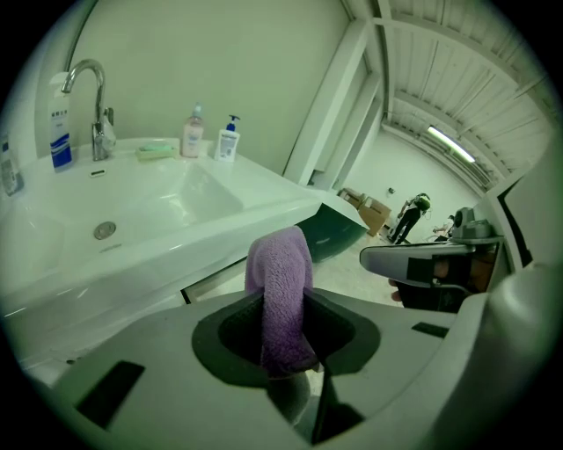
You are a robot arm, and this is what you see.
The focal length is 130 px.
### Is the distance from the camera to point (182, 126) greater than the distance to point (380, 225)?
No

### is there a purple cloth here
Yes

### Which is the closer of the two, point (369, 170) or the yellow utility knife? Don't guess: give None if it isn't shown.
None

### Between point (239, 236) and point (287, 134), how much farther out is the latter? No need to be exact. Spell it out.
Eighty-eight centimetres

